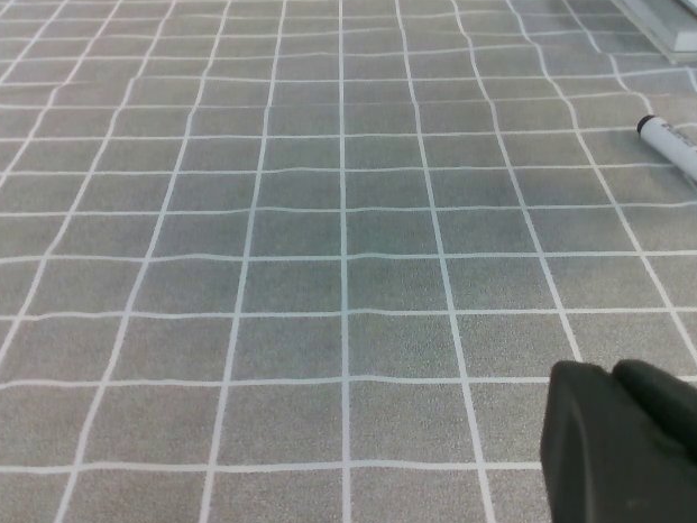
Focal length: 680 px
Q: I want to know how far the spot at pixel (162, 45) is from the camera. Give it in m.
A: 0.504 meters
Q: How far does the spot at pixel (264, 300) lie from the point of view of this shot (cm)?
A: 29.9 centimeters
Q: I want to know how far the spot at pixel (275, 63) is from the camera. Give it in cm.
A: 47.2 centimeters
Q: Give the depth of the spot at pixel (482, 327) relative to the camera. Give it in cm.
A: 27.7 centimeters
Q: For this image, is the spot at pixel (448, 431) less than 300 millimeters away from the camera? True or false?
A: true
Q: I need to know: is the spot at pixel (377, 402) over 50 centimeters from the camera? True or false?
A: false
